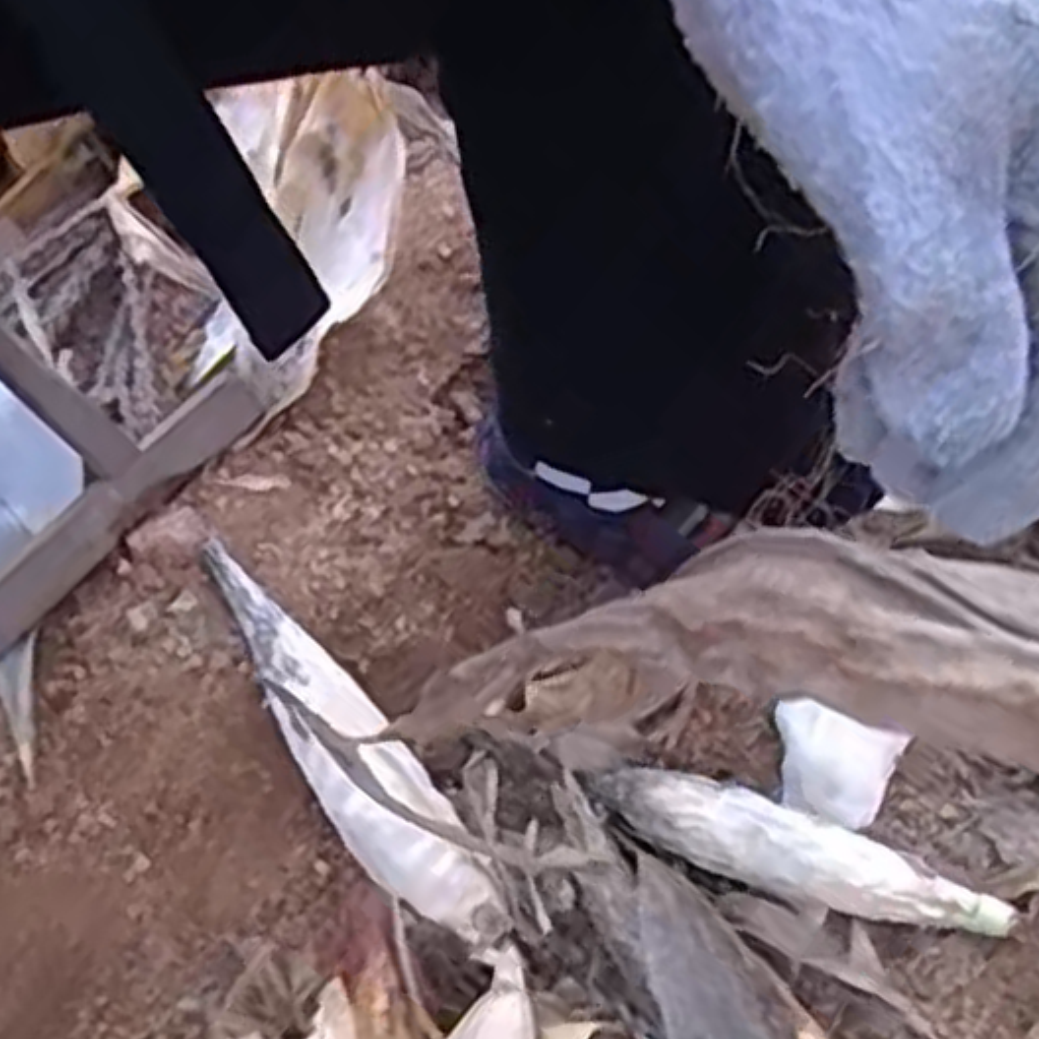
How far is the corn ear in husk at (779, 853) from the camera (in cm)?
61.7
